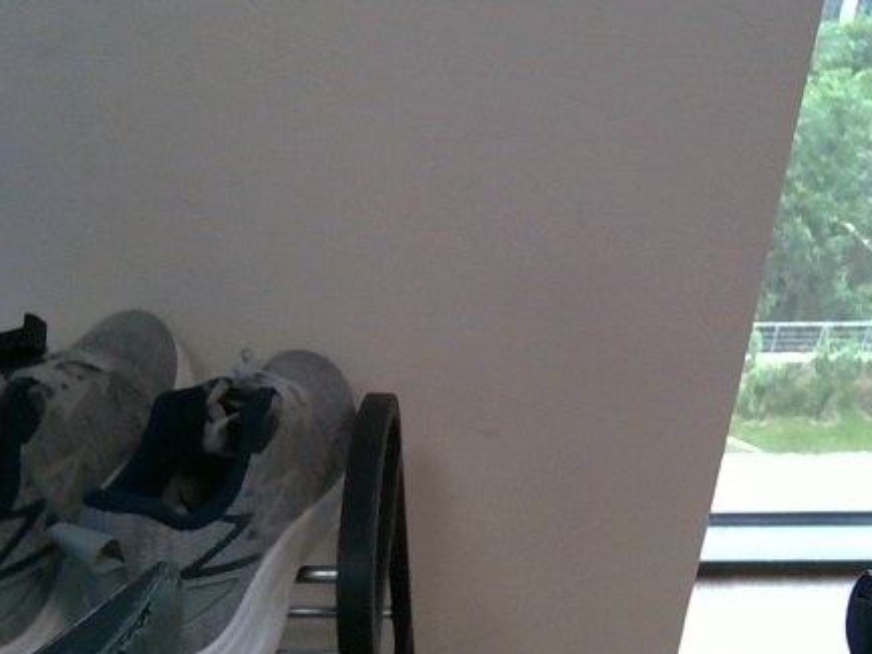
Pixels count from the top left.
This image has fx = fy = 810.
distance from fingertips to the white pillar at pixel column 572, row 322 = 44 cm
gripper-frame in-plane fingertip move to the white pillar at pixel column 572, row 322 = 7 cm right, then 14 cm down
